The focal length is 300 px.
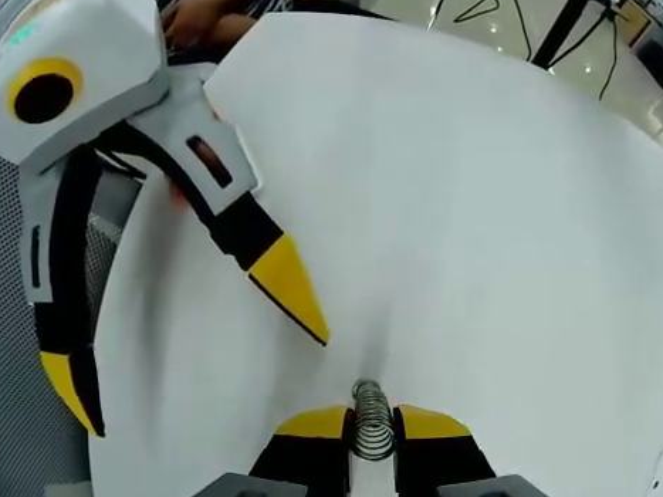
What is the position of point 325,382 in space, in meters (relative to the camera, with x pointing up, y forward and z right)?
(-0.080, 0.168, -0.005)

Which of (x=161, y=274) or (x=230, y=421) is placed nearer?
(x=230, y=421)

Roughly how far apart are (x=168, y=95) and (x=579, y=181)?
0.320 m

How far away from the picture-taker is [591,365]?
6.13 inches

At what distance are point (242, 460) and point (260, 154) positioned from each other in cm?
22.0

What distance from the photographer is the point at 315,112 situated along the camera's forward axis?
0.238 m

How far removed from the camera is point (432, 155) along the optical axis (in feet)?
0.718

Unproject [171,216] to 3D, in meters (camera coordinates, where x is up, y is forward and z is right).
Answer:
(0.027, 0.213, -0.126)

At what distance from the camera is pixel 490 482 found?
44mm

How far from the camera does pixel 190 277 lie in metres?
0.195

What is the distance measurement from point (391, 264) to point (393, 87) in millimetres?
171

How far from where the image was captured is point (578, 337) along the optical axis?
16.5cm

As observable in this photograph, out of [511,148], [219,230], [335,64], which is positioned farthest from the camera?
[335,64]

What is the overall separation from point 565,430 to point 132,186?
407 mm

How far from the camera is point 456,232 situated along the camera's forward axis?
0.197m

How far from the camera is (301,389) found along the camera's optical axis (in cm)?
16.7

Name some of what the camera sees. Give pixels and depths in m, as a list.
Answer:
- spring [375,418]: 0.104 m

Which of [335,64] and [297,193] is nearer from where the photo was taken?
[297,193]
